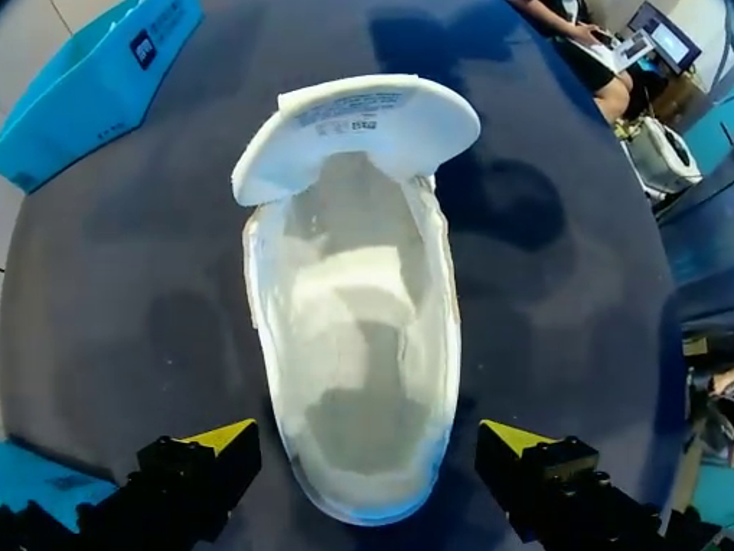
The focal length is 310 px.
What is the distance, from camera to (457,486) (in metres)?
0.178

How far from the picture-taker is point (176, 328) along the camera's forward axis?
8.17 inches

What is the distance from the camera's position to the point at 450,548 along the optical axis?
16.1 centimetres

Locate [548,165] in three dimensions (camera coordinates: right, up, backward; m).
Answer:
(0.188, 0.121, -0.264)

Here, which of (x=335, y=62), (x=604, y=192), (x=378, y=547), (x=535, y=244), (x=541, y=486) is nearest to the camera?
(x=541, y=486)

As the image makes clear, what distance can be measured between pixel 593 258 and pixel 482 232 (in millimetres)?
124

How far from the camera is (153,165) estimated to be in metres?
0.256

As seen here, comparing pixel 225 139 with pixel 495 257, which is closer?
pixel 495 257

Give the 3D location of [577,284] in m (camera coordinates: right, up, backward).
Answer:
(0.188, -0.003, -0.226)

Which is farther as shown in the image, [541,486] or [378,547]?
[378,547]

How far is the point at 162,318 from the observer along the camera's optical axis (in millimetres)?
210

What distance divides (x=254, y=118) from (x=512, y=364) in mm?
328

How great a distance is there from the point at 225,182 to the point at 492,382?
27.8 centimetres

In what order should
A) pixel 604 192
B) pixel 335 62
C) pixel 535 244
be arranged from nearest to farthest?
1. pixel 535 244
2. pixel 604 192
3. pixel 335 62

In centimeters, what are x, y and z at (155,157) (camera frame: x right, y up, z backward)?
(-23.1, 13.7, -25.9)

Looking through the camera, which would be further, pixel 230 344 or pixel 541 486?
pixel 230 344

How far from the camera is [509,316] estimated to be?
0.710 ft

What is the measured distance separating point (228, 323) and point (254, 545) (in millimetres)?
184

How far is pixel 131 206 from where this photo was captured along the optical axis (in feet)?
0.791

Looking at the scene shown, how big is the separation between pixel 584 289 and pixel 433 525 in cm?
23.9

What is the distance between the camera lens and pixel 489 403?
0.647 feet

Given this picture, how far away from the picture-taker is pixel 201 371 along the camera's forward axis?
0.652ft

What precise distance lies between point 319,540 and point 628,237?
1.373 ft
